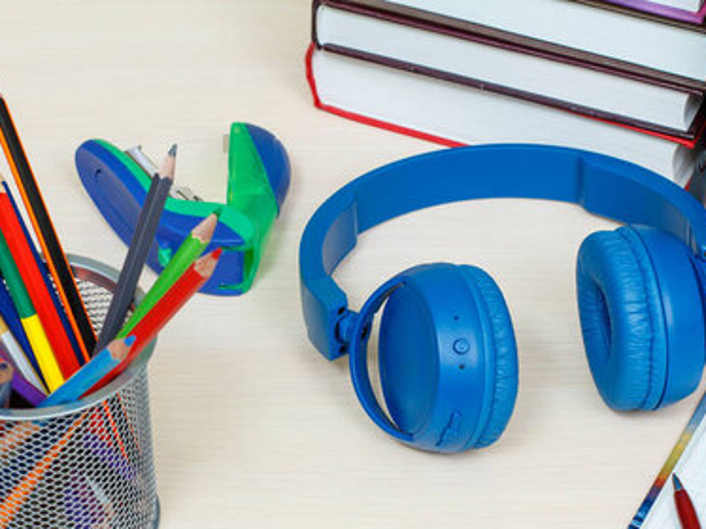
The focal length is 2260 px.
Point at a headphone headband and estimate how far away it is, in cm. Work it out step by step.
Pixel: (489, 182)
Endpoints: (301, 238), (693, 197)
Size in the image = √((693 − 301)² + (238 − 197)²) = 394 px
Real size ≈ 16.6 cm
Depth = focal length × real size ÷ size in the image = 2260 × 16.6 ÷ 394 = 95.2 cm
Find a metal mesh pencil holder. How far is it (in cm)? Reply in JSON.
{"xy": [48, 477], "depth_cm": 77.3}
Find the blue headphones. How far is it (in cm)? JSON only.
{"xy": [474, 312], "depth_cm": 81.0}
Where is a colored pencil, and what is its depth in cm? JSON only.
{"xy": [38, 214], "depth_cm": 77.5}
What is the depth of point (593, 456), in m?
0.854
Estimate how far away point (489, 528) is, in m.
0.827
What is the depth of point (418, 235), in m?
0.957
